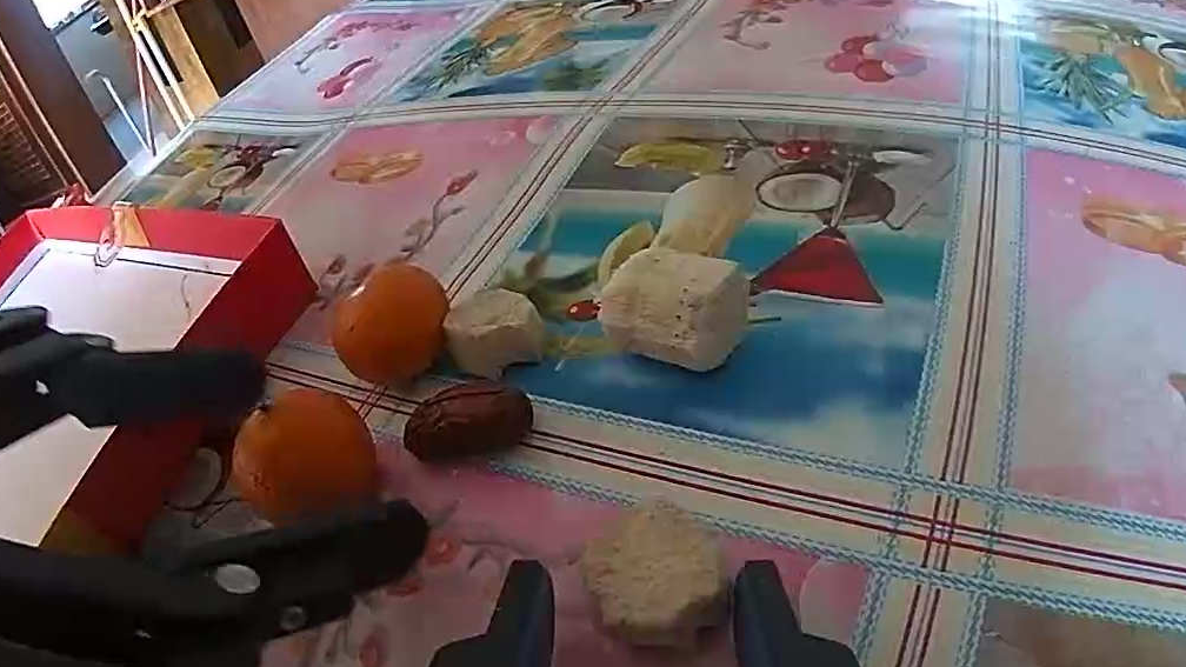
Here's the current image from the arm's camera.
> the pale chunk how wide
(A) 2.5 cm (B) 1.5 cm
A
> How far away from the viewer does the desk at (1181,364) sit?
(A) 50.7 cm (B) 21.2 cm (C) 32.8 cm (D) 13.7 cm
D
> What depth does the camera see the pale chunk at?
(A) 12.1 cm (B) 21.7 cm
A
